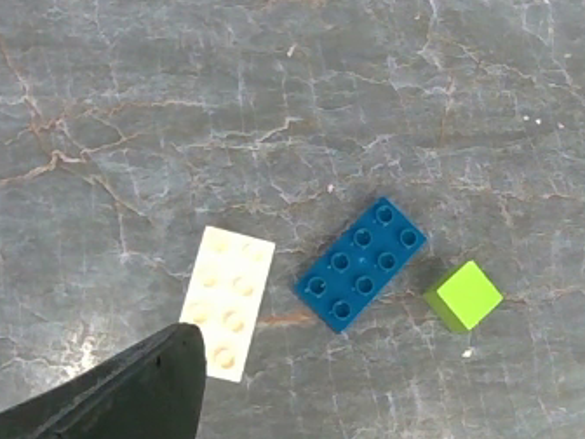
Query: Guess how far the spot at column 584, row 293 is from the lens. Answer in a sentence.
Result: The depth of the spot at column 584, row 293 is 38.0 cm.
Query: Which is further off, the spot at column 122, row 189 or the spot at column 114, row 431? Answer in a sentence.
Result: Of the pair the spot at column 122, row 189 and the spot at column 114, row 431, the one farther out is the spot at column 122, row 189.
Query: What is the depth value of the spot at column 176, row 131? Answer in a sentence.
Result: From the viewpoint of this photo, the spot at column 176, row 131 is 36.9 cm away.
Query: Compute the depth of the spot at column 544, row 411 in camera coordinates. Answer in a sentence.
Result: Looking through the camera, the spot at column 544, row 411 is about 36.5 cm away.
Query: How far is the spot at column 122, row 189 to the spot at column 114, row 431? Answer in a sentence.
Result: distance from the spot at column 122, row 189 to the spot at column 114, row 431 is roughly 26.0 cm
Query: Tell me the distance from the viewpoint to the spot at column 356, row 183. Answer in a sentence.
Result: The spot at column 356, row 183 has a depth from the camera of 37.6 cm.
Query: At what distance from the camera does the spot at column 215, row 86 appear? Answer in a sentence.
Result: The spot at column 215, row 86 has a depth from the camera of 37.6 cm.
Query: Next, the distance between the spot at column 544, row 411 and the spot at column 584, row 293. Answer in a sentence.
Result: As the crow flies, the spot at column 544, row 411 to the spot at column 584, row 293 is 6.7 cm.
